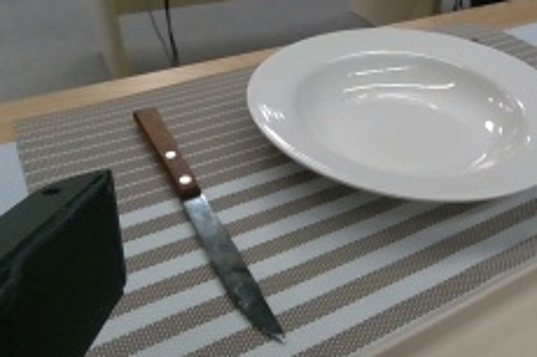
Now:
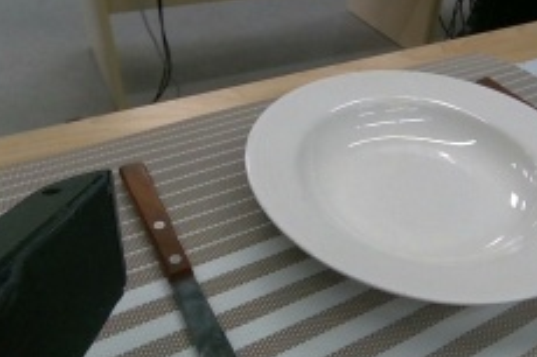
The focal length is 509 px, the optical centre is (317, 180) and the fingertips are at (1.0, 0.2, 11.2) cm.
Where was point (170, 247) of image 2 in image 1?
[180, 170]
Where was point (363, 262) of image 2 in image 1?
[355, 173]
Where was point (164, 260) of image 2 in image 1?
[176, 182]
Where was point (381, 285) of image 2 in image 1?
[371, 188]
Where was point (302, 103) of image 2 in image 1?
[297, 57]
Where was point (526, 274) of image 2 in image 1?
[501, 179]
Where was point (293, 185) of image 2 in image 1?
[291, 118]
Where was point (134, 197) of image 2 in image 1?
[148, 136]
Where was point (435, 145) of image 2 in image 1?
[419, 89]
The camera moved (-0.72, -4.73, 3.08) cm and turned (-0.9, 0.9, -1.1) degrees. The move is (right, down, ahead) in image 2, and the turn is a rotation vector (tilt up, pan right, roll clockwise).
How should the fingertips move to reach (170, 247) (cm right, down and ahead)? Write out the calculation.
Match in image 1: (180, 170)
Lens distortion: small
Corrected for the turn = (180, 170) rotated by (0.9, -0.9, 1.1) degrees = (172, 159)
Shift in y = 159 − 247 = -88 px
Pixels from centre = 159 − 180 = -21 px
Depth = (focal length × move down − pixels from centre × move ahead) / shift = (509 × (-4.73) − (-21) × 3.08) / (-88) = (-2407.57 − (-64.68)) / (-88) = -2342.89 / (-88) = 26.6 cm
Right of the camera = (x − centre x) × depth / focal length = (170 − 317) × 26.6 / 509 = -7.7 cm
Down from the camera = (y − centre y) × depth / focal length = (247 − 180) × 26.6 / 509 = 3.5 cm
From the fingertips = (right, down, depth) − fingertips = (-7.7, 3.5, 26.6) − (1.0, 0.2, 11.2) = (-8.7, 3.3, 15.4) cm
Would the fingertips close on that exact spot? no
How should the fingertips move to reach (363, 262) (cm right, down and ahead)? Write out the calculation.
Match in image 1: (355, 173)
Lens distortion: small
Corrected for the turn = (355, 173) rotated by (0.9, -0.9, 1.1) degrees = (347, 166)
Shift in y = 166 − 262 = -96 px
Pixels from centre = 166 − 180 = -14 px
Depth = (focal length × move down − pixels from centre × move ahead) / shift = (509 × (-4.73) − (-14) × 3.08) / (-96) = (-2407.57 − (-43.12)) / (-96) = -2364.45 / (-96) = 24.6 cm
Right of the camera = (x − centre x) × depth / focal length = (363 − 317) × 24.6 / 509 = 2.2 cm
Down from the camera = (y − centre y) × depth / focal length = (262 − 180) × 24.6 / 509 = 4.0 cm
From the fingertips = (right, down, depth) − fingertips = (2.2, 4.0, 24.6) − (1.0, 0.2, 11.2) = (1.2, 3.8, 13.4) cm
Would the fingertips close on that exact spot? no
